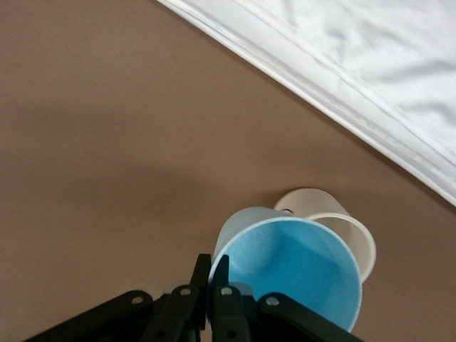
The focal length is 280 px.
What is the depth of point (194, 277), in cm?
13.3
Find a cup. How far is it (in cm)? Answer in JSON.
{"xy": [314, 204], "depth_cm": 28.1}
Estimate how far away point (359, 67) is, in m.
0.288
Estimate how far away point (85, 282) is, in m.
0.383
